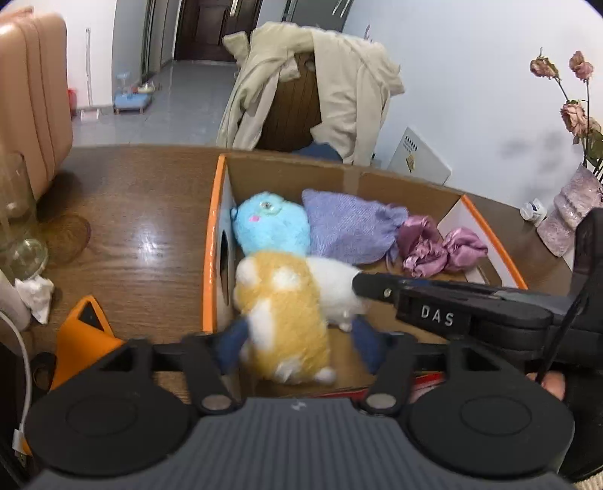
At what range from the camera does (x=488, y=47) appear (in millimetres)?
695

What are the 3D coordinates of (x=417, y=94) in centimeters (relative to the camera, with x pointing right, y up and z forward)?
(60.1, 80.6, 119.0)

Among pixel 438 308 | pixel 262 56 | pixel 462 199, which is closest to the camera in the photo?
pixel 438 308

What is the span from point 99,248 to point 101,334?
0.375ft

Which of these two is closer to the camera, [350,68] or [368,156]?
[350,68]

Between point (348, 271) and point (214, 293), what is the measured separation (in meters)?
0.110

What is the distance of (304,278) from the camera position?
18.4cm

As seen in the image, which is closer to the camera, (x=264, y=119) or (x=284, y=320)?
(x=284, y=320)

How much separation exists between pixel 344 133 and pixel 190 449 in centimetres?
93.4

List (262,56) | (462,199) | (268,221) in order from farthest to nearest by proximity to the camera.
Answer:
(262,56), (462,199), (268,221)

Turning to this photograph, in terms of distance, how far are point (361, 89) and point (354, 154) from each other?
0.751 feet

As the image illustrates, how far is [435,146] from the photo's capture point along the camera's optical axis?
1098 mm

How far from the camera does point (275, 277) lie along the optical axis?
180mm

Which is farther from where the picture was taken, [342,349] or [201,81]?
[201,81]

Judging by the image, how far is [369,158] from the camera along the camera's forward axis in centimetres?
93.9

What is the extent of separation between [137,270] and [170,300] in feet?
0.154

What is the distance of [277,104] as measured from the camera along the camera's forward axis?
0.801 m

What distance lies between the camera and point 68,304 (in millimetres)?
182

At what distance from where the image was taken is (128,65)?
186.8cm

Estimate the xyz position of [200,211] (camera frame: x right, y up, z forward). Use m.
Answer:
(-0.110, 0.044, 0.296)

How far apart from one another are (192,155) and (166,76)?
3.435m

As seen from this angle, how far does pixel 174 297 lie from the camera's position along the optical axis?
0.221 meters

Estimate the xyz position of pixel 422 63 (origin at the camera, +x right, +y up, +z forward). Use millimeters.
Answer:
(630, 964, 1110)
